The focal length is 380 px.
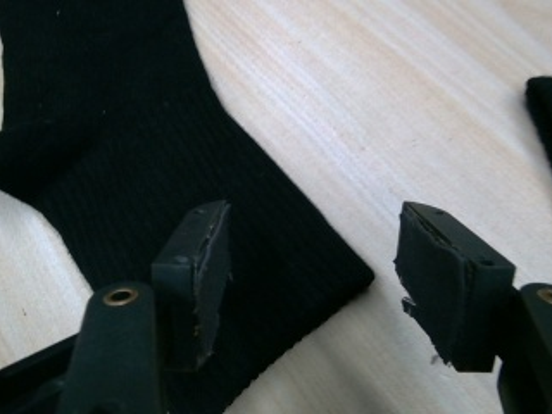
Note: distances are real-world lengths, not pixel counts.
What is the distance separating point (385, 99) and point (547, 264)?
0.267ft

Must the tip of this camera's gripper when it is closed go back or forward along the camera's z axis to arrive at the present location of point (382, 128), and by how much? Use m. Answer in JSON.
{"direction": "forward", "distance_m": 0.030}

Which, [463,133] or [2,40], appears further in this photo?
[2,40]

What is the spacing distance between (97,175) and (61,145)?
0.082 ft

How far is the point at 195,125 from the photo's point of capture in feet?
0.475

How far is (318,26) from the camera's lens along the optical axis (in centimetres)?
15.9

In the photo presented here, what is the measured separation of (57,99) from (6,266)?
6.9 centimetres

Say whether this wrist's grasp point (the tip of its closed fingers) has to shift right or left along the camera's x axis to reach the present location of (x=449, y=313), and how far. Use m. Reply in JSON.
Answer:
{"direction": "right", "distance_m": 0.023}

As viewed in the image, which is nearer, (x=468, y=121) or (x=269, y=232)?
(x=269, y=232)

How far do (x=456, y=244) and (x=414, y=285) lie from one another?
0.061ft

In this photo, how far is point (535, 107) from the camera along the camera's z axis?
14.1 centimetres

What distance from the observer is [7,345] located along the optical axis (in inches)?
4.90

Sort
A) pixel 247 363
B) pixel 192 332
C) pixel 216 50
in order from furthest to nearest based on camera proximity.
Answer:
pixel 216 50
pixel 247 363
pixel 192 332

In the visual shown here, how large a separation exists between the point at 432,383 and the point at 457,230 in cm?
6.1

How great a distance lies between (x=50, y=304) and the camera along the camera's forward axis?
128mm

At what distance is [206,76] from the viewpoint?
153mm

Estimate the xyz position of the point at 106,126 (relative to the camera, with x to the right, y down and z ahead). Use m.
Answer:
(-0.067, -0.032, 0.149)

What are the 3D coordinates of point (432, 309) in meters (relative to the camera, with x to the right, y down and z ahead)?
(0.033, 0.022, 0.079)

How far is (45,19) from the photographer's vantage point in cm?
16.6

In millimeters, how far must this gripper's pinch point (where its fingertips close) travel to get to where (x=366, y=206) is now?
31

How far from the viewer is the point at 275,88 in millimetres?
150

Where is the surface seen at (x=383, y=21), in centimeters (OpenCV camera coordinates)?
(4.6, -7.9, 15.8)

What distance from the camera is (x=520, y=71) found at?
0.483 ft

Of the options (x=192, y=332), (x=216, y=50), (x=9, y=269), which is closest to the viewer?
(x=192, y=332)

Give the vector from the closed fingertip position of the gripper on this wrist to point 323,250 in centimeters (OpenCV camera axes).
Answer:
(0.6, 0.8, 1.5)

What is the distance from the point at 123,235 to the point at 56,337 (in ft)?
0.139

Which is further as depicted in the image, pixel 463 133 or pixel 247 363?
pixel 463 133
